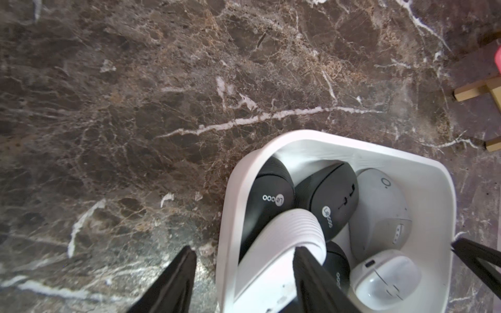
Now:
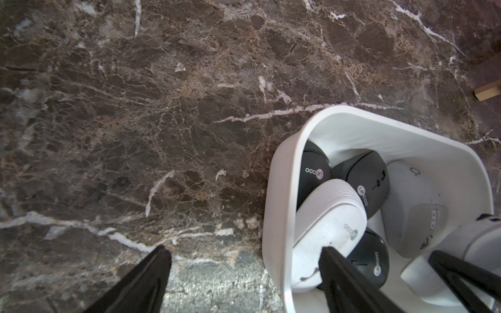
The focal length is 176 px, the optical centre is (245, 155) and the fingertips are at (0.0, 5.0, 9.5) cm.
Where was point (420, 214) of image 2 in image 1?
[385, 229]
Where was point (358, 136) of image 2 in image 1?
[327, 152]
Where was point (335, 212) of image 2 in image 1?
[289, 255]
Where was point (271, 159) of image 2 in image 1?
[228, 178]
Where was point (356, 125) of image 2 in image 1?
[324, 146]
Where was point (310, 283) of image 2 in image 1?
out of view
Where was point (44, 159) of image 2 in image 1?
out of view
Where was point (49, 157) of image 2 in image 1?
out of view
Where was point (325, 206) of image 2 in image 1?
[278, 247]
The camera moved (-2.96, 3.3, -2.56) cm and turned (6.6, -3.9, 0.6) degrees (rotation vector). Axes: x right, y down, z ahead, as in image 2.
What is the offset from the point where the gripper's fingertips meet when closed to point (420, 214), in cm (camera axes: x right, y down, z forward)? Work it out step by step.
Same point in image 1: (385, 229)
Lens distortion: small
Without the rotation = (385, 229) rotated by (-6.6, 3.9, -0.6) degrees = (416, 258)
Shift in y = 258 - 214 = 44 px
Pixels from centre = 258 - 155 = 103 px
Depth = (focal length * move down - pixels from centre * move ahead) / shift = (176 * 3.3 - 103 * (-2.56)) / 44 = (580.8 - (-263.68)) / 44 = 844.48 / 44 = 19.2 cm
Right of the camera ~ 19.3 cm
Down from the camera ~ 6.0 cm
From the fingertips = (right, down, depth) - fingertips = (19.3, 6.0, 19.2) - (0.0, 5.0, 9.5) = (19.3, 1.0, 9.7) cm
Between the fingers? no
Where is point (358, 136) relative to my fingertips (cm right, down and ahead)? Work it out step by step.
Same point in image 1: (327, 152)
Lens distortion: small
Without the rotation = (327, 152) rotated by (-6.6, 3.9, -0.6) degrees = (343, 172)
Shift in y = 172 - 136 = 36 px
Pixels from centre = 172 - 155 = 17 px
Depth = (focal length * move down - pixels from centre * move ahead) / shift = (176 * 3.3 - 17 * (-2.56)) / 36 = (580.8 - (-43.52)) / 36 = 624.32 / 36 = 17.3 cm
Right of the camera = (x - centre x) * depth / focal length = (358 - 245) * 17.3 / 176 = 11.1 cm
Down from the camera = (y - centre y) * depth / focal length = (136 - 155) * 17.3 / 176 = -1.9 cm
From the fingertips = (right, down, depth) - fingertips = (11.1, -1.9, 17.3) - (0.0, 5.0, 9.5) = (11.1, -6.9, 7.8) cm
Between the fingers? no
